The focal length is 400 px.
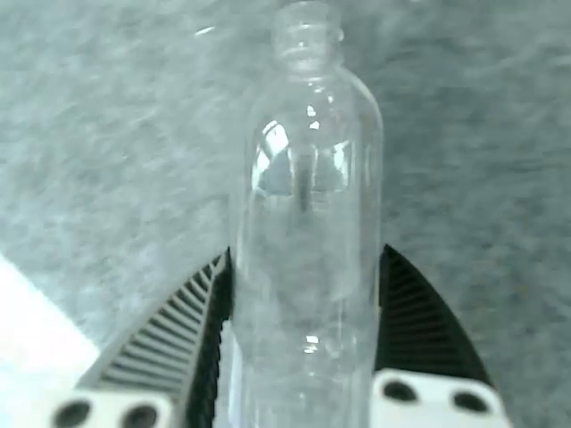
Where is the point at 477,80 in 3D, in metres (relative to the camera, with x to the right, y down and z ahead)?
(0.065, -0.045, 0.135)

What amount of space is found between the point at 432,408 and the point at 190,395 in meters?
0.046

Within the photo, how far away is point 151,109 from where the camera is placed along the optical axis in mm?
147

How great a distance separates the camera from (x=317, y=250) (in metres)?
0.141

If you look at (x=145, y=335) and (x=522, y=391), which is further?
(x=522, y=391)

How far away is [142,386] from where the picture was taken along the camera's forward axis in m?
0.082

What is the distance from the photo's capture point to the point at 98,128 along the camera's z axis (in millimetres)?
150

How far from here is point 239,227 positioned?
149 mm

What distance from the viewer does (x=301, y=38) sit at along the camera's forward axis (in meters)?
0.136

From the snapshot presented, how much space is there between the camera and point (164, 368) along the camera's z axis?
8.6 cm

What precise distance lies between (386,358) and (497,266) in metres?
0.077

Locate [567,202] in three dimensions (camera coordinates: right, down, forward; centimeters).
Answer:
(9.6, -0.5, 13.6)

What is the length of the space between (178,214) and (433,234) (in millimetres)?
93

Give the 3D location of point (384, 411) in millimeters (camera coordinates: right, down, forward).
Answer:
(18, 34, 71)

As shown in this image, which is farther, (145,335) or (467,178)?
(467,178)

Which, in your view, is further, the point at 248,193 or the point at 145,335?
the point at 248,193

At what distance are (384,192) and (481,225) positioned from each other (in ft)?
0.115

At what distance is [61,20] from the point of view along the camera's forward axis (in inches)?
5.68

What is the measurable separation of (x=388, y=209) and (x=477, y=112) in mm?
43

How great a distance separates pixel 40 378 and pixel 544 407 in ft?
0.651

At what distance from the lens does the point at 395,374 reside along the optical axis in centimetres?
8.0
